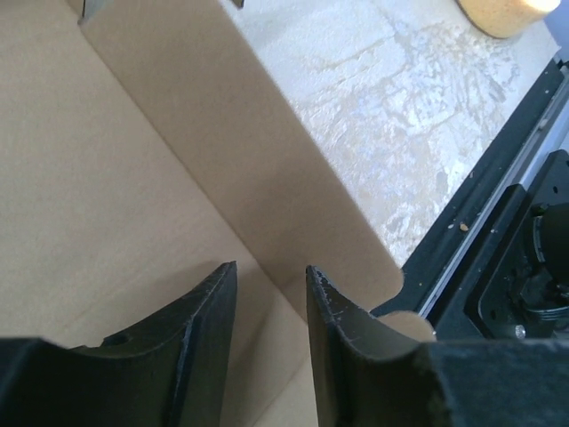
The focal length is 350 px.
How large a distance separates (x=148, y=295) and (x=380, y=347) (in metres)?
0.110

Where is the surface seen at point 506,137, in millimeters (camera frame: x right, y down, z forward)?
(204, -74, 323)

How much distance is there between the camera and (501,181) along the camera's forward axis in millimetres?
306

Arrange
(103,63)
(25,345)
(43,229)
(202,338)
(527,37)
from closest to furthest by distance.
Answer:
(25,345), (202,338), (43,229), (103,63), (527,37)

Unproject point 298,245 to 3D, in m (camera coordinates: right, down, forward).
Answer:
(0.004, 0.014, 0.164)

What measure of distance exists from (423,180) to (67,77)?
212mm

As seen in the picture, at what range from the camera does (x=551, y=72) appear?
15.34 inches

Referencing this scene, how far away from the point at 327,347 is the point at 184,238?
9.7cm

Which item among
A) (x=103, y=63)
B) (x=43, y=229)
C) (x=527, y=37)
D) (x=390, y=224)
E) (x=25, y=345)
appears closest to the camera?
(x=25, y=345)

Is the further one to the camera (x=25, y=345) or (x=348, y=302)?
(x=348, y=302)

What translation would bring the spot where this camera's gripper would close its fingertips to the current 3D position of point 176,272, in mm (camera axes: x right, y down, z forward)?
(-42, 0, 5)

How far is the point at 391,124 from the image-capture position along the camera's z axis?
0.235 meters

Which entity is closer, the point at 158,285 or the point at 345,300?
the point at 345,300

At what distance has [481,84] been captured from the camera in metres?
0.294

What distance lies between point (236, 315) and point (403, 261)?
111 millimetres

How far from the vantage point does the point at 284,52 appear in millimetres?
207

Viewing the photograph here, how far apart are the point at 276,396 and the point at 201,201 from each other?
0.099m

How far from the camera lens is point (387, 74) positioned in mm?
244

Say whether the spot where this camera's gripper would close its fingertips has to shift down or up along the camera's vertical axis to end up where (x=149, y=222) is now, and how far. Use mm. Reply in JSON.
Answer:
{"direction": "up", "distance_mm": 22}

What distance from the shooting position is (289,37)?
21.1 centimetres

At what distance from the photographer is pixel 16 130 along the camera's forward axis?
0.446 ft

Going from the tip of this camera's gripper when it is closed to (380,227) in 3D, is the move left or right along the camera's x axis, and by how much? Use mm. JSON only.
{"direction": "right", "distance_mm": 64}

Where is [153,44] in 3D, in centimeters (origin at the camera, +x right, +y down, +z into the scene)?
(-5.9, -7.4, 14.8)

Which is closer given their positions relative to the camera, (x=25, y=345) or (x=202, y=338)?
(x=25, y=345)

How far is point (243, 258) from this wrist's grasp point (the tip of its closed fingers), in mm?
25

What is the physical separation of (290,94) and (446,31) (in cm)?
17.6

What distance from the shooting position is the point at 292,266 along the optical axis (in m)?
0.168
